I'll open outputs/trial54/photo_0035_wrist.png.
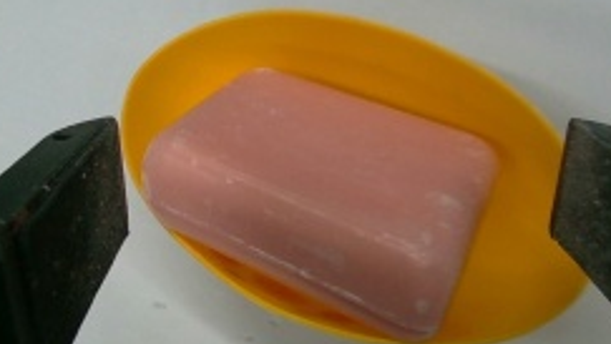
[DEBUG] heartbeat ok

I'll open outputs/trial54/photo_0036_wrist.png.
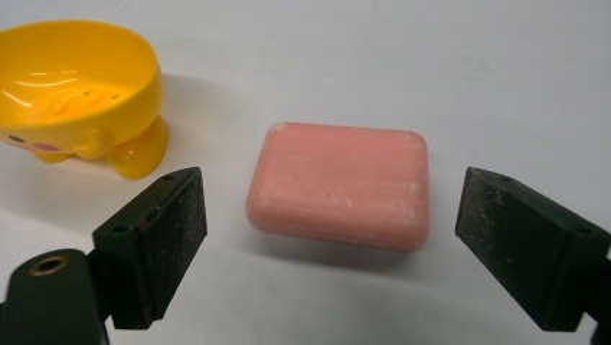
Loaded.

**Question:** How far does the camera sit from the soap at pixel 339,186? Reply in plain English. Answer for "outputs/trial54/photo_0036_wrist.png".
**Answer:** The depth of the soap at pixel 339,186 is 131 mm.

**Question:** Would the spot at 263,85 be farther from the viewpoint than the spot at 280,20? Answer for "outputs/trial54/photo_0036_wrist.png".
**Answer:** nope

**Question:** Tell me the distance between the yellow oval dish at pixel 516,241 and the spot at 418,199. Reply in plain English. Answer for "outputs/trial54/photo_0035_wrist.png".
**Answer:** A straight line from the yellow oval dish at pixel 516,241 to the spot at 418,199 would be 32 mm long.

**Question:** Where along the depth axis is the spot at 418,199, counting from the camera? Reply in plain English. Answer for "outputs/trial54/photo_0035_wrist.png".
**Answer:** Judging by eye, the spot at 418,199 is 120 mm from the camera.

